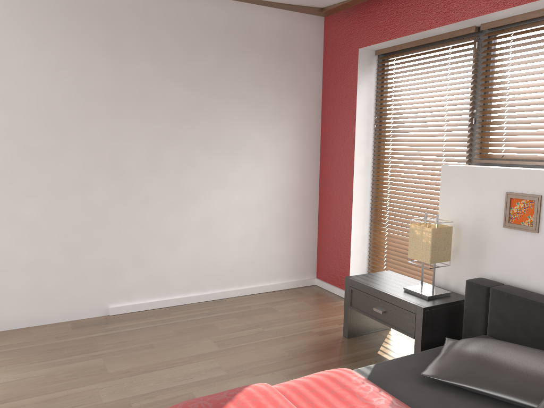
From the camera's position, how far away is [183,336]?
3220 mm

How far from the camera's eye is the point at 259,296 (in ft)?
13.5

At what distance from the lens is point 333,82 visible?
163 inches

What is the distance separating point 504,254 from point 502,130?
31.3 inches

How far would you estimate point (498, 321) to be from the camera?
2.50m

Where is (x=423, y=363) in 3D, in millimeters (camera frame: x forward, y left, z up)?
(2183, -703, -740)

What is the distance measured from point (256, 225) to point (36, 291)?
1770 mm

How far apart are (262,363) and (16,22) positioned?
2698 mm

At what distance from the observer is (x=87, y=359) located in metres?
2.84

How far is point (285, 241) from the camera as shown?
14.0 feet

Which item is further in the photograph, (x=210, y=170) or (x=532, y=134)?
(x=210, y=170)

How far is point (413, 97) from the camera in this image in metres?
3.59

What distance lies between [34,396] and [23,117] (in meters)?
1.79

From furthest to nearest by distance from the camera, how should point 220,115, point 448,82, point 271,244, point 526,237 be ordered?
point 271,244, point 220,115, point 448,82, point 526,237

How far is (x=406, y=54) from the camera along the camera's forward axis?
367 cm

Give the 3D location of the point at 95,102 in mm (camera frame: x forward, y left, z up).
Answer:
(3372, 1260, 724)

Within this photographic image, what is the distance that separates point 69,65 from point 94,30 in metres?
0.31

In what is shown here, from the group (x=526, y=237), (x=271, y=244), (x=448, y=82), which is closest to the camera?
(x=526, y=237)

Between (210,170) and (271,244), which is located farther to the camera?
(271,244)

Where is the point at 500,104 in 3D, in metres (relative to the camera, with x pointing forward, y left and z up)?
(2.95, -1.43, 0.62)

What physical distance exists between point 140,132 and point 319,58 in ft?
5.74

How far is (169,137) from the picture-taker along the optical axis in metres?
3.66

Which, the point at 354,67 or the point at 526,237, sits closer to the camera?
the point at 526,237
